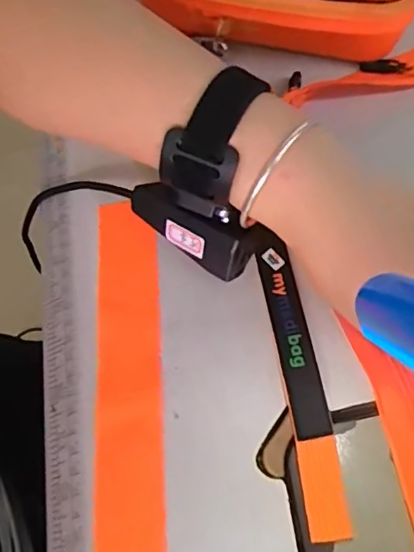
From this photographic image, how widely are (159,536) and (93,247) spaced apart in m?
0.158

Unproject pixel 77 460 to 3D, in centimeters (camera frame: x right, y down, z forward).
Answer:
(-6.6, 9.3, 29.1)

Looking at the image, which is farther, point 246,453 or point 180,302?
point 180,302

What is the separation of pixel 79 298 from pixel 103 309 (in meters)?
0.017

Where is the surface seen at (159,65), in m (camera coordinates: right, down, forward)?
(-0.025, -0.111, 0.283)

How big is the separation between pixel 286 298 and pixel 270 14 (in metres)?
0.172

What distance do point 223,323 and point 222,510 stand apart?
0.090 m

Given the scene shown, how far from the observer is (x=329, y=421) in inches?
10.80

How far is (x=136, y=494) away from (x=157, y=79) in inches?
8.24

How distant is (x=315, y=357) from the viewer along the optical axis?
28.0 centimetres

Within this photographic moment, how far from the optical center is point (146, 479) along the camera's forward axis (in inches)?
10.91

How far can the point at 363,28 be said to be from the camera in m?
0.318

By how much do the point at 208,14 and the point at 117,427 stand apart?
243mm

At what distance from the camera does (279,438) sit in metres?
0.276

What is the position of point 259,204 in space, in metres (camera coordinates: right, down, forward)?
(0.024, -0.032, 0.245)

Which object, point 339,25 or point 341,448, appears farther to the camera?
point 339,25

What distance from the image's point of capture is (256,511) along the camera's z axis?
0.265 meters

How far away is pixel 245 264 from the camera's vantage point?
30.3cm

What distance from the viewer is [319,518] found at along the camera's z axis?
10.28 inches

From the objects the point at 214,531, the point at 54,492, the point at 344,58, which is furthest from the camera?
the point at 344,58

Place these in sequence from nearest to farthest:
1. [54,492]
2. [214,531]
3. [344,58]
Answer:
[214,531] < [54,492] < [344,58]

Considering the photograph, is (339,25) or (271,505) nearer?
(271,505)

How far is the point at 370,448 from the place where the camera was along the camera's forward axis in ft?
0.895
